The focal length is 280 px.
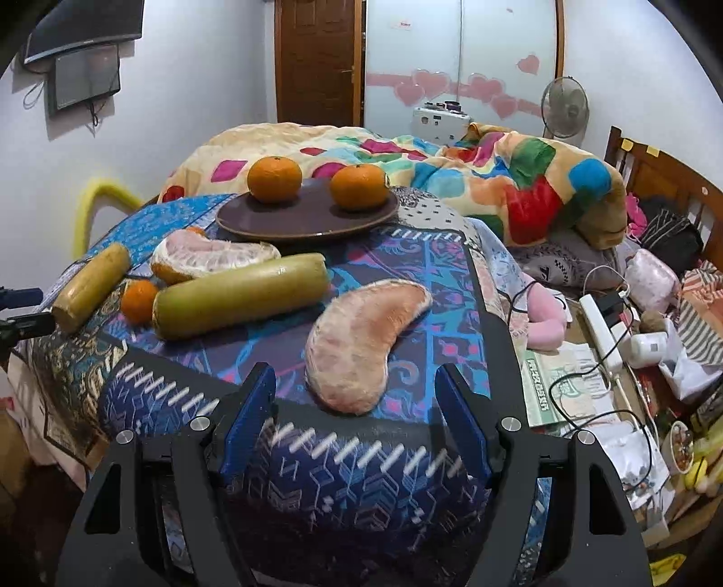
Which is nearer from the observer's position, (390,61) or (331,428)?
(331,428)

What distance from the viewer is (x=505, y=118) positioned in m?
1.497

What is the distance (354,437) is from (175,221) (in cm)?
35.5

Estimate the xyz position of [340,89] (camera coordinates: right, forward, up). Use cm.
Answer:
(-12.1, 206.0, 195.0)

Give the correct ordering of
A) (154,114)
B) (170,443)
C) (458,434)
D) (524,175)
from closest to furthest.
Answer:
1. (170,443)
2. (458,434)
3. (524,175)
4. (154,114)

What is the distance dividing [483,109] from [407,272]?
2076 mm

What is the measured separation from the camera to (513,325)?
0.378 metres

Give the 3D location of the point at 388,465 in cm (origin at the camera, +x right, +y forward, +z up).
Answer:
(1.5, 10.4, -7.1)

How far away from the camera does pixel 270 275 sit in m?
0.157

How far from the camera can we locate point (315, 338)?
13.9 centimetres

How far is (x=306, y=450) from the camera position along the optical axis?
0.356 ft

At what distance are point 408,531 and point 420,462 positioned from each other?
0.034m

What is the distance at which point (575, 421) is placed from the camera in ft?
0.890

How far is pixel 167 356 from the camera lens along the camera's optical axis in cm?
14.0

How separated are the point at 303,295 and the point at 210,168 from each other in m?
0.682

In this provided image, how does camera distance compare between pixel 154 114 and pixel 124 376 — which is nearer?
pixel 124 376

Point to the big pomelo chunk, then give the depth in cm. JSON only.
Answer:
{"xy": [213, 260], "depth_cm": 18.0}

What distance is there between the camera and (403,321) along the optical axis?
0.158m
